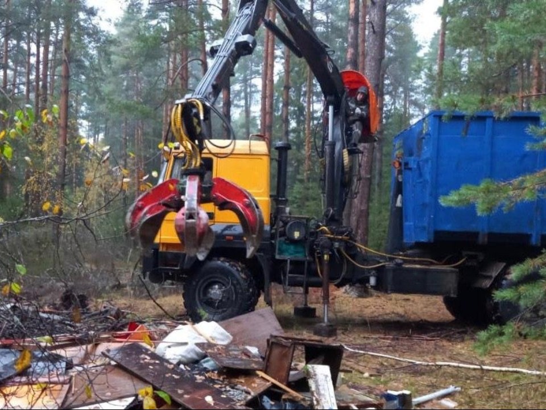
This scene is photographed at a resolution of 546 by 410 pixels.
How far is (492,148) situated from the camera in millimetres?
9797

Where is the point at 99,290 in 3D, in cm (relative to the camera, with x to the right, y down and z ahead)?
(-383, 188, 1473)

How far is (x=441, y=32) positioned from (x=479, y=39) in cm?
808

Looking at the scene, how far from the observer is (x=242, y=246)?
32.1 ft

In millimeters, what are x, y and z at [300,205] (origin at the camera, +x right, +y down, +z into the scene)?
(1067, 11, 26312)

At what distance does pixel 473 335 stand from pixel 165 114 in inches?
788

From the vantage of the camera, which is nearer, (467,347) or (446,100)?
(446,100)

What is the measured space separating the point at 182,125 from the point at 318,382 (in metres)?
2.52

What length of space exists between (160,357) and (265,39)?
2029 cm

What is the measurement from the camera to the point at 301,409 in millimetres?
5484

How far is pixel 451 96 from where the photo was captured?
722 centimetres

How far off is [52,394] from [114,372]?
0.61 metres

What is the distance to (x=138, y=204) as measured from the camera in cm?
547

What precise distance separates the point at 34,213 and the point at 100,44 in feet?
27.2

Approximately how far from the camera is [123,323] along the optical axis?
8.54 metres

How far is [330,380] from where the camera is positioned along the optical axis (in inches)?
232

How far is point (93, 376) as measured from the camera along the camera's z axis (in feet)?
19.2

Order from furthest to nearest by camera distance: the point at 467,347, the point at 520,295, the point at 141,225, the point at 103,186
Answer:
the point at 103,186 → the point at 467,347 → the point at 520,295 → the point at 141,225

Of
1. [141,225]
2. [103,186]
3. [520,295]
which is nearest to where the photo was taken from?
[141,225]

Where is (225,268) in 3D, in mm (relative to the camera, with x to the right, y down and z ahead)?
(-692, 925, 9711)

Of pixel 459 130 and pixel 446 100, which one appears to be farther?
pixel 459 130

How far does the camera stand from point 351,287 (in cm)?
1470

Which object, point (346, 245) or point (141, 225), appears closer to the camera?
point (141, 225)
